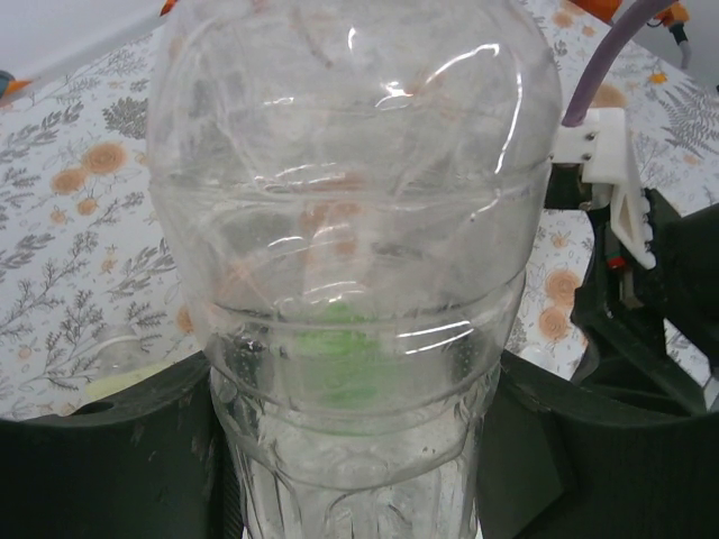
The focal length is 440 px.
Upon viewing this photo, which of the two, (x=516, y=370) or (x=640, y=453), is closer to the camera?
(x=640, y=453)

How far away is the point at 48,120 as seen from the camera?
1.532 ft

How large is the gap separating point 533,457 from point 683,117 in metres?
0.64

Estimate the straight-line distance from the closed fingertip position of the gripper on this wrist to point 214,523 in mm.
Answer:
72

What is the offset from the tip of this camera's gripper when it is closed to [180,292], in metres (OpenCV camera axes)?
(-0.161, 0.001, 0.251)

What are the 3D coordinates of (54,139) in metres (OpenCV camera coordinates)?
(-0.316, -0.137, 0.457)

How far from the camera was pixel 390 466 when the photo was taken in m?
0.07

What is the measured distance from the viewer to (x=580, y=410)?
0.07 meters

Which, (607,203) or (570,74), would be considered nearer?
(607,203)

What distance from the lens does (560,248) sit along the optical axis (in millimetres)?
450

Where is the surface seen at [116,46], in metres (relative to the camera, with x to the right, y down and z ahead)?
(-0.293, -0.274, 0.533)

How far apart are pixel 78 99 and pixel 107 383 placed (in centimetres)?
34.4

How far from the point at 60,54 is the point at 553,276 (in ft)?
2.01

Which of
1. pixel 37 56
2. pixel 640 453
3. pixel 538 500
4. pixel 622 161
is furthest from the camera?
pixel 37 56

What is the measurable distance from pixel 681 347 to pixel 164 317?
48.3cm

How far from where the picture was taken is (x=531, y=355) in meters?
0.40

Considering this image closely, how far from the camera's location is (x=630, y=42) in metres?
0.59

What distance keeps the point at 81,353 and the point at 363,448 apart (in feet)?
1.25

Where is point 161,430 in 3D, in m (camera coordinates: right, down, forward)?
(-0.032, 0.027, 0.072)

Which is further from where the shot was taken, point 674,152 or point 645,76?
point 645,76

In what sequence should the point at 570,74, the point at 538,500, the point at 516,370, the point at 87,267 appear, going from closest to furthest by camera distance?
the point at 538,500
the point at 516,370
the point at 87,267
the point at 570,74

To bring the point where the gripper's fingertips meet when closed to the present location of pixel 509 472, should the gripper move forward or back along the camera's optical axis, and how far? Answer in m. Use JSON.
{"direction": "back", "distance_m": 0.063}

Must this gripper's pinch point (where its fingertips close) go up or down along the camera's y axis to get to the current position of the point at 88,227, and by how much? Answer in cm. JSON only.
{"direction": "up", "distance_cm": 6.0}

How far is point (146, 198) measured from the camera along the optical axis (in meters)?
0.44

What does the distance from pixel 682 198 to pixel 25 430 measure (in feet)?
1.99

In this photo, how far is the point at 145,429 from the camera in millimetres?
67

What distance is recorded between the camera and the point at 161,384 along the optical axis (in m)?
0.09
